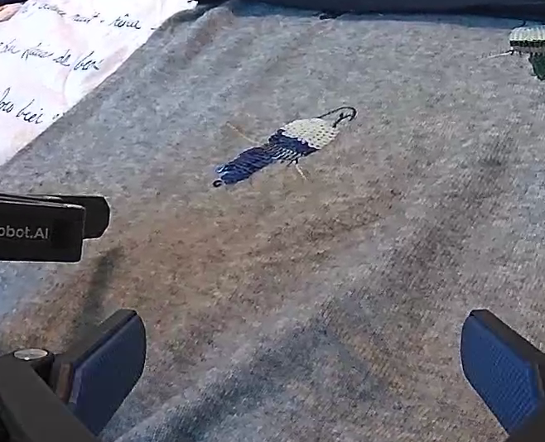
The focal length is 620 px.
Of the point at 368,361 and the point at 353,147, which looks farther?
the point at 353,147

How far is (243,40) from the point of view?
421mm

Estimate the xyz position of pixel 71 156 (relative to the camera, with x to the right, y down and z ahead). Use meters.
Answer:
(-0.124, -0.039, 0.366)

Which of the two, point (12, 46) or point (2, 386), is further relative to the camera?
point (12, 46)

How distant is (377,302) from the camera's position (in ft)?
0.73

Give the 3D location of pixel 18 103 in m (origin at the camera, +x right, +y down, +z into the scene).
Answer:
(-0.201, -0.090, 0.453)

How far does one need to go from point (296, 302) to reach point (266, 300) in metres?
0.01

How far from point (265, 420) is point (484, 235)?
11.1 cm

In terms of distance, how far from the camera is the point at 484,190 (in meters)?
0.25

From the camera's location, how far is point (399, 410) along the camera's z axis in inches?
7.64

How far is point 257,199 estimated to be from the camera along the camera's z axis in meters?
0.29

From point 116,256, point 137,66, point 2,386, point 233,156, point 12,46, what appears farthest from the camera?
point 12,46

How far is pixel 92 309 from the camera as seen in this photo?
26.4cm

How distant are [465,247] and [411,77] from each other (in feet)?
0.44

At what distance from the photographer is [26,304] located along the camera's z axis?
0.28 metres

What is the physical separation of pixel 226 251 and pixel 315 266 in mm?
43

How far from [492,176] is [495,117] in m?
0.05

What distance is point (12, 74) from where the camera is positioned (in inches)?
19.51

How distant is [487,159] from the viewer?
264 millimetres

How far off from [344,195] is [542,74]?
135mm

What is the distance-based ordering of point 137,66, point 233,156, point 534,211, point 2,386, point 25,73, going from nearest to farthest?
point 2,386, point 534,211, point 233,156, point 137,66, point 25,73

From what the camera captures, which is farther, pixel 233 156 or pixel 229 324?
pixel 233 156

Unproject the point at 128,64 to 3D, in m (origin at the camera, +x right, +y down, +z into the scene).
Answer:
(-0.106, -0.113, 0.436)
